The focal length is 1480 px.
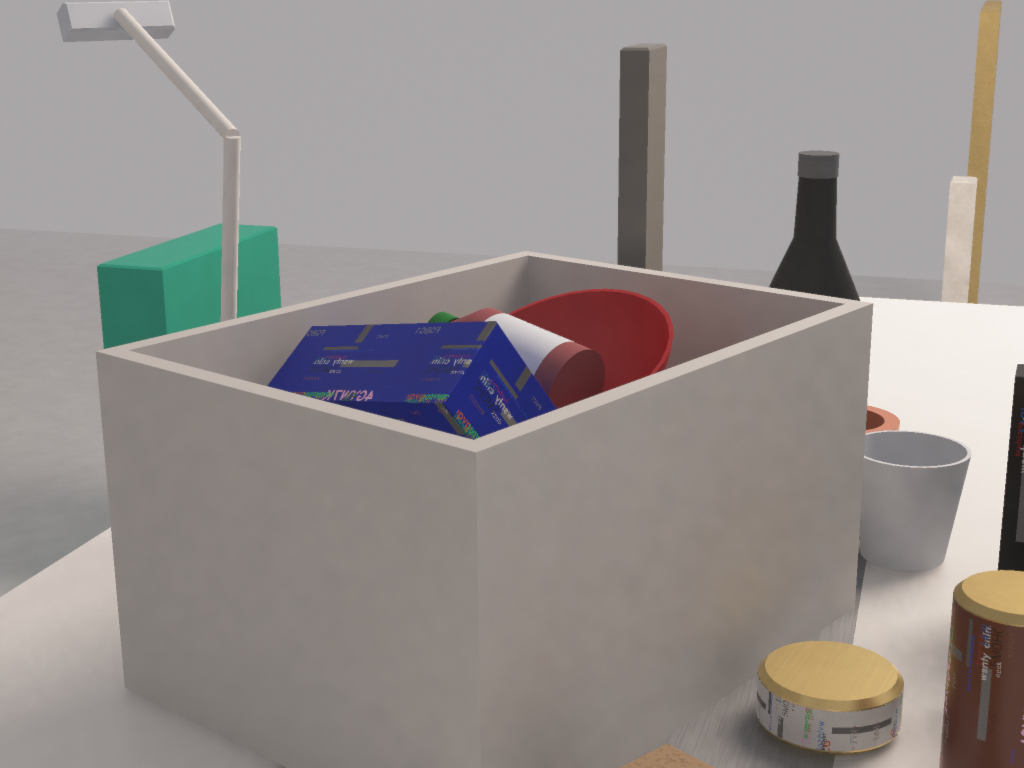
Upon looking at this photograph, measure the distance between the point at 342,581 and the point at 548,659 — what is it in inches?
4.52

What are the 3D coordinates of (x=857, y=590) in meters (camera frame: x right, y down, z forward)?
(0.250, 0.150, 1.075)

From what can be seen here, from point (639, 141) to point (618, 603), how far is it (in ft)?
4.90

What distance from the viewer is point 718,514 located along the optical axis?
34.51 inches

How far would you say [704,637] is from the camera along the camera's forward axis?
0.89 meters

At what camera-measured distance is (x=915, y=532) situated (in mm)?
1095

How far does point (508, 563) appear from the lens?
0.73 m

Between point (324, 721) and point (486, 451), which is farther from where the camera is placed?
point (324, 721)

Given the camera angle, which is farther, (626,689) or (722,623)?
(722,623)

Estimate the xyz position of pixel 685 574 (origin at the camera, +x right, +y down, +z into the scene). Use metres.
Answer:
(0.100, 0.110, 0.859)

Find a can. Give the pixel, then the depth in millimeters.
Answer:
(829, 697), 847 millimeters

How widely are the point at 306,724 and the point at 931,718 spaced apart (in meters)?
0.38

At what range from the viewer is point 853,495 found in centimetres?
101.4

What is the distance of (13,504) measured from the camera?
10.432 feet

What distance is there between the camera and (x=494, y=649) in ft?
2.39

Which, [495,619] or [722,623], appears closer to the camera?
[495,619]

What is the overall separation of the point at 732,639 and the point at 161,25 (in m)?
0.71

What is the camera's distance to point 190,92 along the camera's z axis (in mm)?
1116
